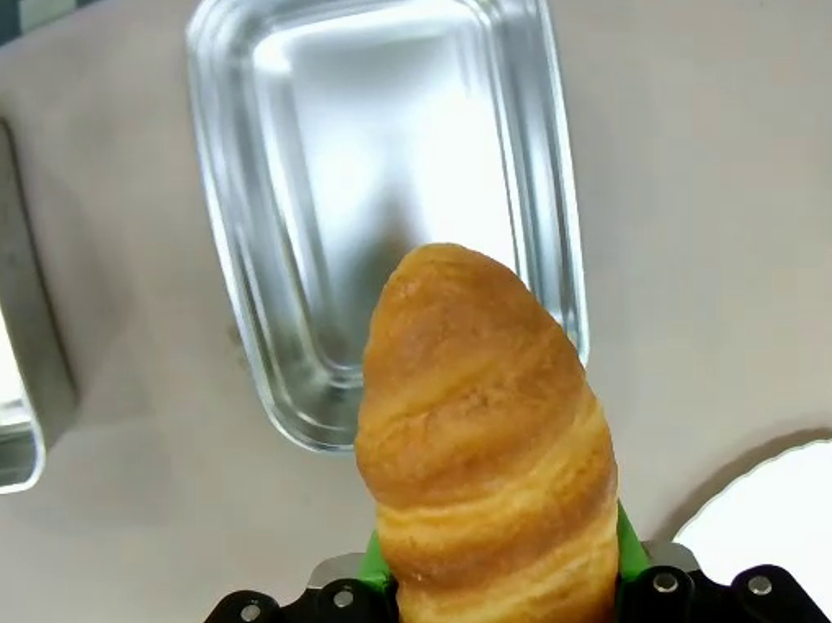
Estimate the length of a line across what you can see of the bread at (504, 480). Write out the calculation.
Actual span: about 4.6 cm
Edges: (374, 496), (614, 468)
Span in pixels = sqrt((614 - 374)^2 + (496 - 468)^2) = 242 px
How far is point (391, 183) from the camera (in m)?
0.247
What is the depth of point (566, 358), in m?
0.107
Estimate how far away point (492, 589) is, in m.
0.100
